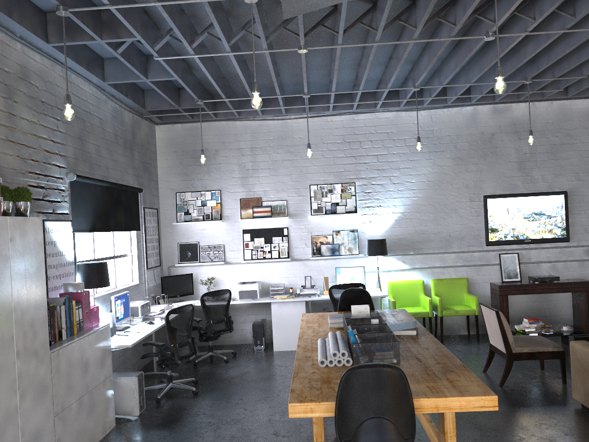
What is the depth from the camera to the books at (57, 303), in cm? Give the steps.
Opposite edges: (61, 296), (67, 336)
Physical size across the view ≈ 34.7 cm
Size in the image = √((67 - 61)² + (336 - 296)²) = 40 px
Focal length ≈ 510 px
Distance from the camera = focal length · physical size / size in the image = 510 · 34.7 / 40 = 442.4 cm
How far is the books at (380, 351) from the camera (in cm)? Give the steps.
Opposite edges: (371, 350), (392, 350)
Physical size across the view ≈ 15.1 cm
Size in the image = 392 - 371 = 21 px
Distance from the camera = focal length · physical size / size in the image = 510 · 15.1 / 21 = 366.7 cm
